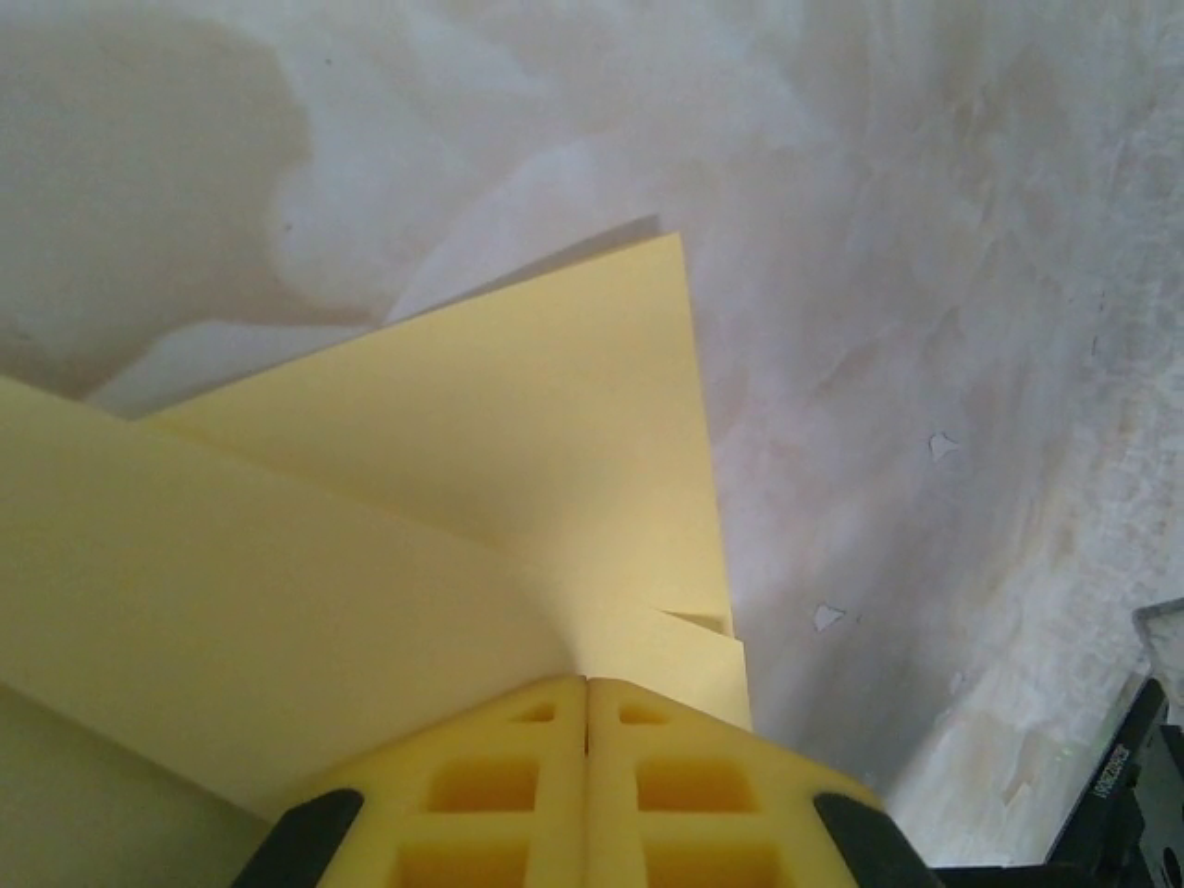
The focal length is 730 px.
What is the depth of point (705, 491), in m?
0.105
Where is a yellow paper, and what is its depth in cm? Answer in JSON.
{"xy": [245, 624], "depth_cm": 6.3}
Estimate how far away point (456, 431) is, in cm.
7.6
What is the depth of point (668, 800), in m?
0.074
